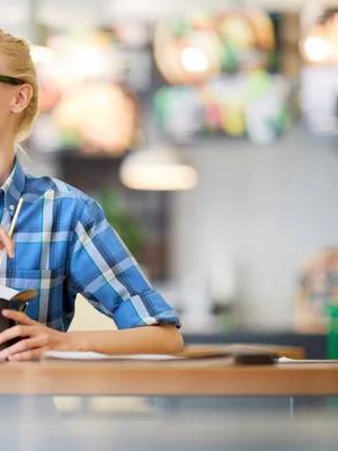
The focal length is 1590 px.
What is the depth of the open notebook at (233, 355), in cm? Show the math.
Edge pixels: (45, 357), (279, 357)
Actual size ≈ 32.1 cm
Apparent size = 279 − 45 = 234 px
Distance = focal length × actual size ÷ apparent size = 1590 × 32.1 ÷ 234 = 218.1 cm
